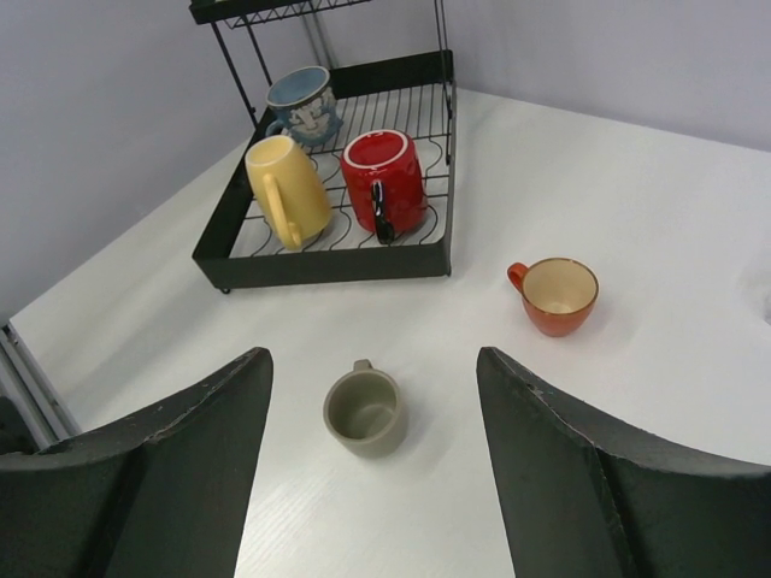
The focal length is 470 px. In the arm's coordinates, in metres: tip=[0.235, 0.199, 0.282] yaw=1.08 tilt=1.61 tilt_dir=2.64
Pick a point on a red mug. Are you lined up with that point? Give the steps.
Red mug: at (378, 163)
Spot straight below the gripper: (458, 559)
Offset right in the image ≈ -0.032 m
Offset up in the image ≈ 0.342 m
Image right, in the arm's axes = (cos(yaw), sin(yaw)) = (cos(1.08), sin(1.08)) = (0.471, 0.882)
Image up, in the arm's axes = (-sin(yaw), cos(yaw)) = (-0.882, 0.471)
Move = offset right · image right + offset up · image up = -0.032 · (0.471, 0.882) + 0.342 · (-0.882, 0.471) = (-0.317, 0.133) m
Target = tip + move = (0.235, 0.199) + (-0.317, 0.133) = (-0.082, 0.332) m
Distance to move = √((-0.317)² + 0.133²) = 0.344 m
Lined up (within 0.02 m)? 0.344 ≥ 0.02, so no
